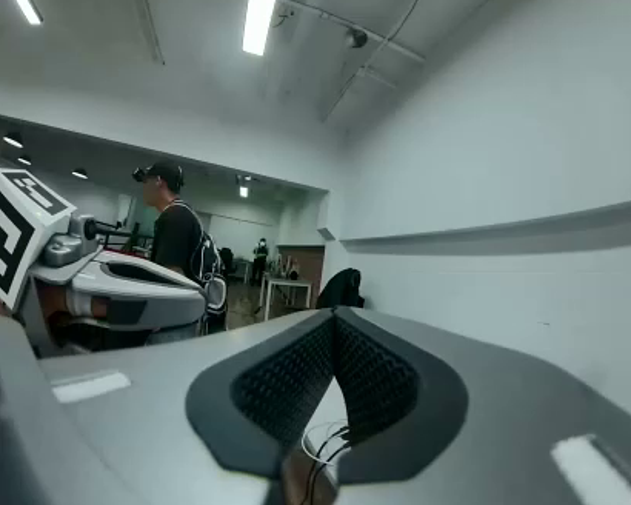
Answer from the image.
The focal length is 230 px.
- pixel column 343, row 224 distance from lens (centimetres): 290.3
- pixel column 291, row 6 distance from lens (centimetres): 122.6
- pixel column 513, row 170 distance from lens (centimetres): 87.4
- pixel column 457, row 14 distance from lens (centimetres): 94.2
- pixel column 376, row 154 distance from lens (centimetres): 225.8
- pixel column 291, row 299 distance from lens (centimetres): 508.7
